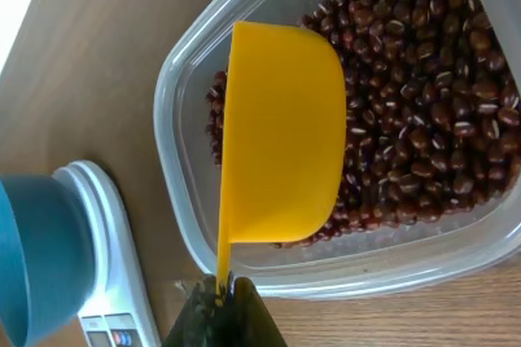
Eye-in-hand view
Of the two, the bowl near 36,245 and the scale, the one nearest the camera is the bowl.
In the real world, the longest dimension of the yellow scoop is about 0.06 m.
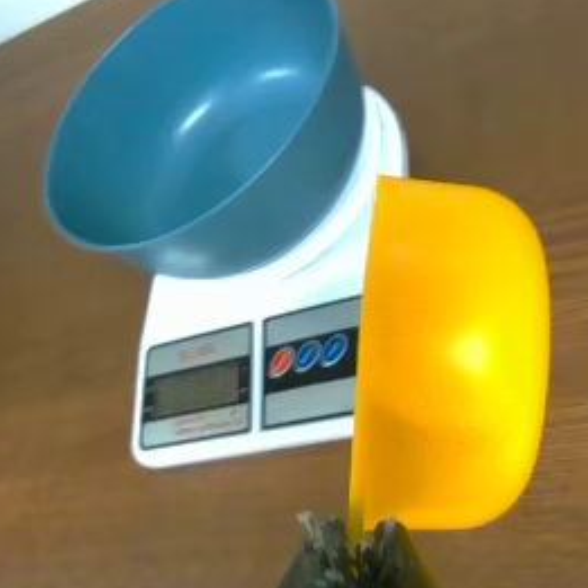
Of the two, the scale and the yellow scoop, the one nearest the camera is the yellow scoop.
